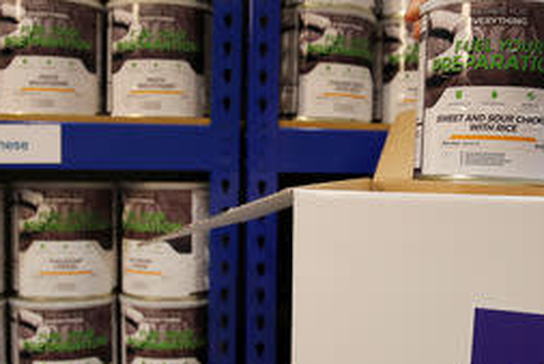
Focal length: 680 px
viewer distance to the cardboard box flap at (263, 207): 668mm
